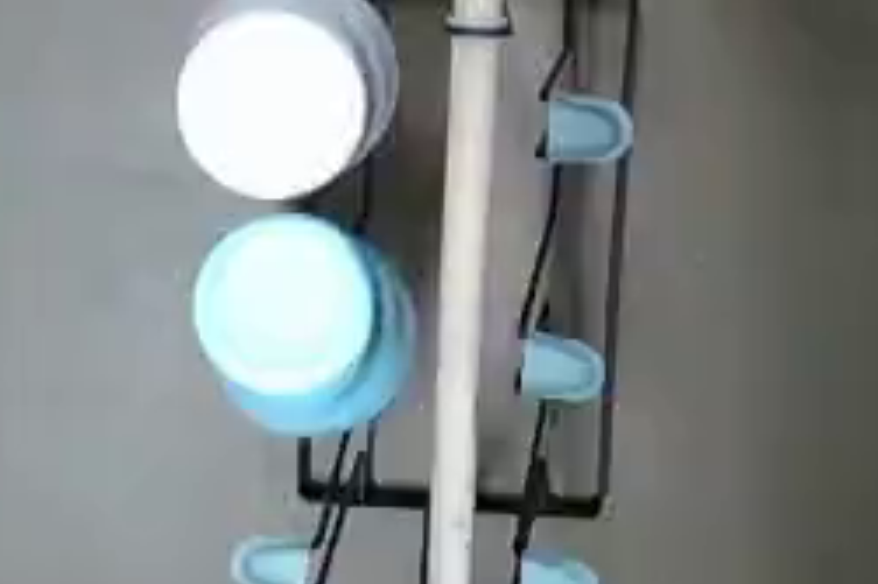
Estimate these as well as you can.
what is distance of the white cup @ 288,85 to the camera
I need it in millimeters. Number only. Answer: 404
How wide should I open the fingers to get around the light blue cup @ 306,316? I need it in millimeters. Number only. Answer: 64
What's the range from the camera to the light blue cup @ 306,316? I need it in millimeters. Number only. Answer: 421
